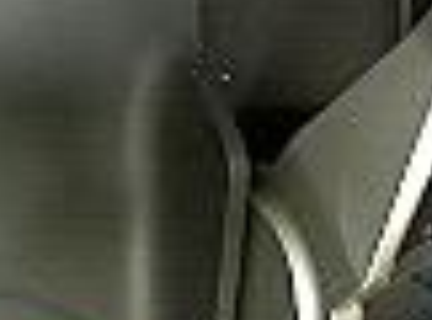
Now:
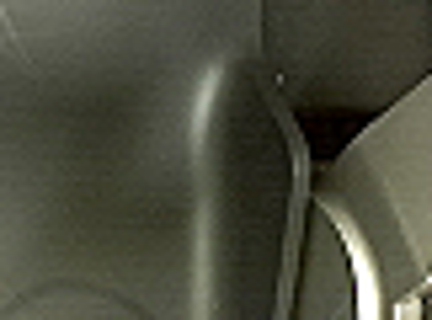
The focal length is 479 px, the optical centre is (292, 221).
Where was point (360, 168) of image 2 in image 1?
[297, 168]
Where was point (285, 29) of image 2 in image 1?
[230, 26]
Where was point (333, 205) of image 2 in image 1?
[273, 208]
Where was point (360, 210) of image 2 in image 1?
[298, 214]
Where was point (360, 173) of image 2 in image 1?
[297, 174]
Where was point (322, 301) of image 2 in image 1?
[264, 307]
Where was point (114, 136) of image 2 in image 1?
[38, 135]
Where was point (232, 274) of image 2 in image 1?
[172, 280]
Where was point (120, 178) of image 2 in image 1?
[46, 180]
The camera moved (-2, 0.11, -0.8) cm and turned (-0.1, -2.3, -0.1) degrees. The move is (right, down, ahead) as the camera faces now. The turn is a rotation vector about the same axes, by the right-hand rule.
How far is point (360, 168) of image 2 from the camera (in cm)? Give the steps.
Same point in image 1: (297, 168)
Lens distortion: small
Without the rotation = (297, 168) rotated by (0.1, 2.3, 0.1) degrees = (316, 167)
Shift in x = 316 - 360 = -44 px
Pixels from centre = 316 - 292 = 24 px
Depth = (focal length * move right - pixels from centre * move ahead) / shift = (479 * (-2) - 24 * (-0.8)) / (-44) = (-958 - (-19.2)) / (-44) = -938.8 / (-44) = 21.3 cm
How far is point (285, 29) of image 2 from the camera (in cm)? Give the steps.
Same point in image 1: (230, 26)
Lens distortion: small
Without the rotation = (230, 26) rotated by (0.1, 2.3, 0.1) degrees = (250, 26)
Shift in x = 250 - 285 = -35 px
Pixels from centre = 250 - 292 = -42 px
Depth = (focal length * move right - pixels from centre * move ahead) / shift = (479 * (-2) - (-42) * (-0.8)) / (-35) = (-958 - 33.6) / (-35) = -991.6 / (-35) = 28.3 cm
